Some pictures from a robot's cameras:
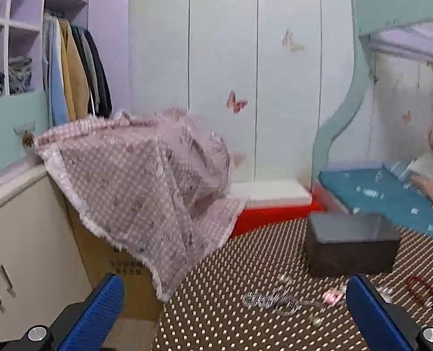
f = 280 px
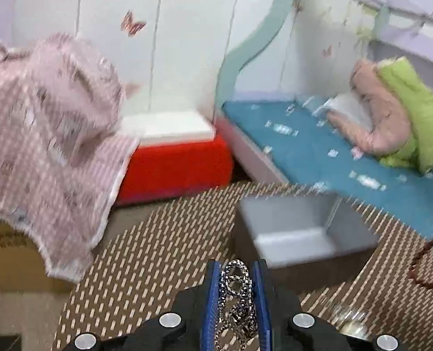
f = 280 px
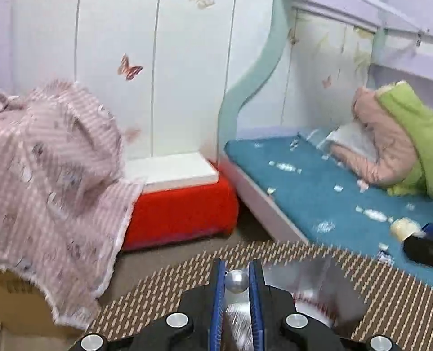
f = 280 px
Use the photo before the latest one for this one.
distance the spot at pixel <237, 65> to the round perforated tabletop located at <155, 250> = 1.38 meters
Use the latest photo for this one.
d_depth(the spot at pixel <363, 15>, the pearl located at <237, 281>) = 1.34 meters
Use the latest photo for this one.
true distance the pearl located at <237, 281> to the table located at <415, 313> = 0.34 meters
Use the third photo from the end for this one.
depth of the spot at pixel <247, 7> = 1.40 meters
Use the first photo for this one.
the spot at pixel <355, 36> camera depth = 1.43 meters
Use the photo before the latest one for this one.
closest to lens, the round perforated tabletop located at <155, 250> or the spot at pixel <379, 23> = The round perforated tabletop located at <155, 250>
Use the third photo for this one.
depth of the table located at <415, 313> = 0.28 meters
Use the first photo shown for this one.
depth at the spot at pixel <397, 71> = 1.50 meters
